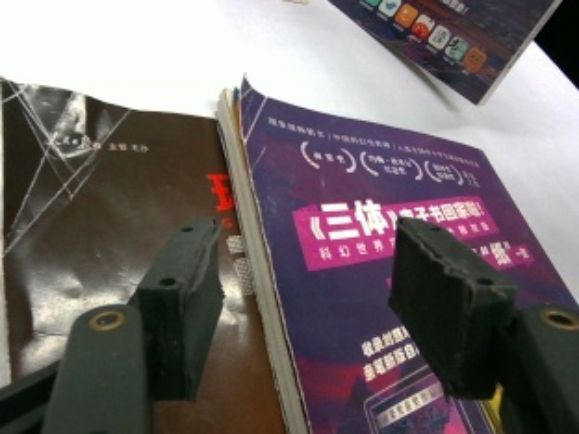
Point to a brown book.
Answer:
(95, 201)

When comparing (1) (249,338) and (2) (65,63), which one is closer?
(1) (249,338)

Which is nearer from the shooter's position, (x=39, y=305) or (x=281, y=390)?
(x=39, y=305)

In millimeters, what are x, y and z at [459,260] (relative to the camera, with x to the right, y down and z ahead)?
(33, 9, 80)

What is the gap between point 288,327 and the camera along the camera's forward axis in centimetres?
13.4

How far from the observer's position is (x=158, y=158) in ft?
0.48

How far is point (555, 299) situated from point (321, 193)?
5.90 inches

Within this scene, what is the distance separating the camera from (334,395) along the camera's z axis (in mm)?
130

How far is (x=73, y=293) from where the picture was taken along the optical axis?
10.7cm

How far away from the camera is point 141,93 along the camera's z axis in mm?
167

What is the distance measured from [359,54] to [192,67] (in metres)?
0.14

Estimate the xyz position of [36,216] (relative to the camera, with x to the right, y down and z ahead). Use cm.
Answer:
(-7.2, 0.0, 11.1)

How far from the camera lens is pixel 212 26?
0.715 feet

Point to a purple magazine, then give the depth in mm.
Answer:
(364, 173), 200 mm

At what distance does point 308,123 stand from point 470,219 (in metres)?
0.11

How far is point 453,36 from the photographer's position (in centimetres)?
29.5

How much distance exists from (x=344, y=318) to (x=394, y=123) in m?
0.15

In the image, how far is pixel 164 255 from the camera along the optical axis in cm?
7.9

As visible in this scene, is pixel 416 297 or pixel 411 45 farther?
pixel 411 45
